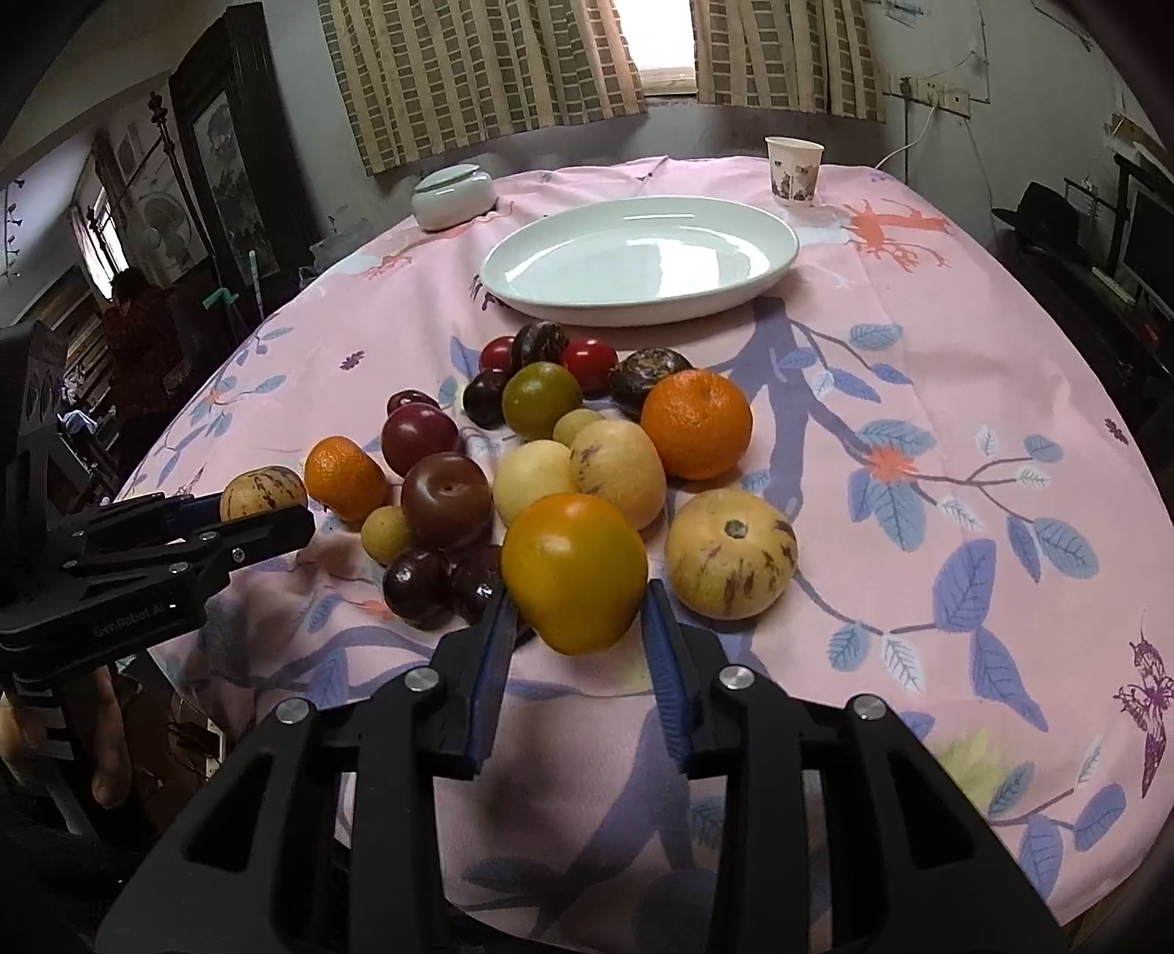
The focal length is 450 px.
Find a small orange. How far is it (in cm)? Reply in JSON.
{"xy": [698, 422], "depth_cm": 16.5}
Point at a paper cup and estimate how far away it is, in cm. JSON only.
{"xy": [792, 157], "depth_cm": 37.3}
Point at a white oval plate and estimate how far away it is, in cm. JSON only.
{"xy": [658, 260], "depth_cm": 34.2}
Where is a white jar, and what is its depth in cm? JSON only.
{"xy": [450, 197], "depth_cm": 56.0}
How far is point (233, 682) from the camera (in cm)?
13.6
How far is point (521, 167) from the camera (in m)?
1.110
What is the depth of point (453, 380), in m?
0.271
